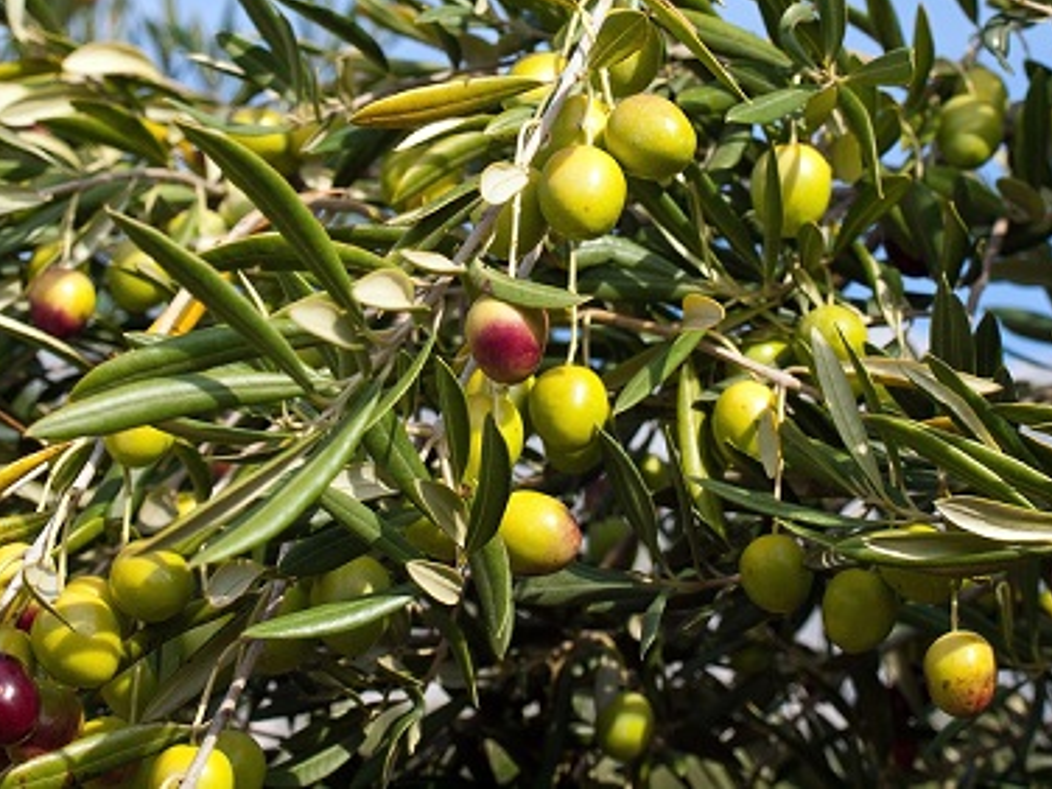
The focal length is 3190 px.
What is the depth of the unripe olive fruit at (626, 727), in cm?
89.7
